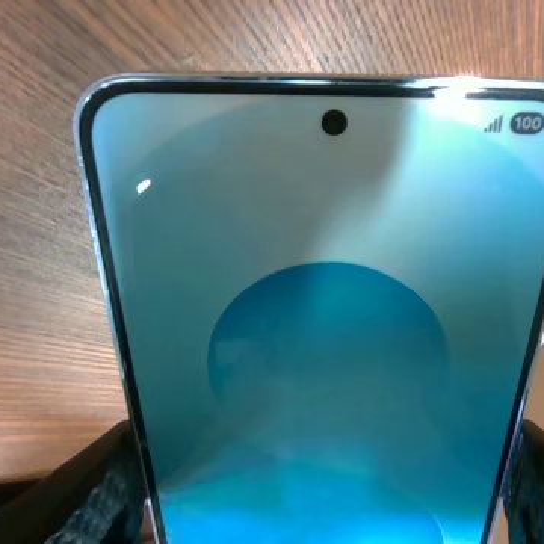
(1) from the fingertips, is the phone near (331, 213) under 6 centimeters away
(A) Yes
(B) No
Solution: (A)
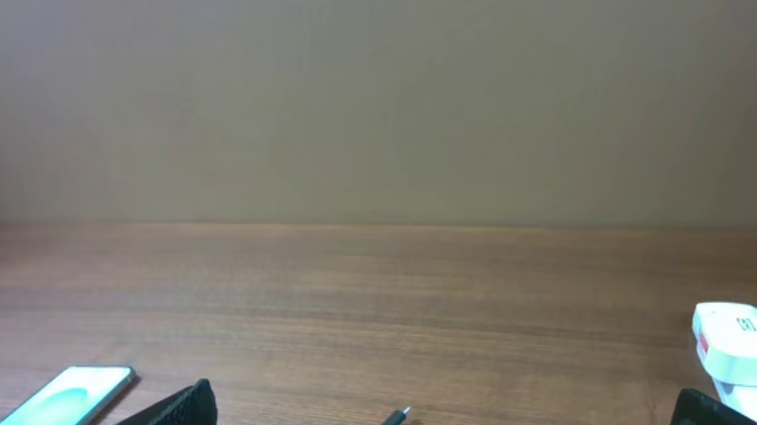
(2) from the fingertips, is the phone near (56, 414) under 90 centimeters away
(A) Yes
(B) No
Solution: (A)
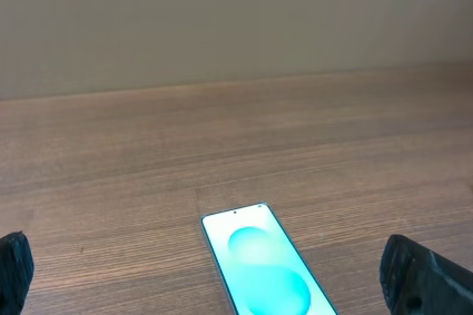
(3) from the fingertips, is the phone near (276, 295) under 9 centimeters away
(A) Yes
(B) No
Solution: (B)
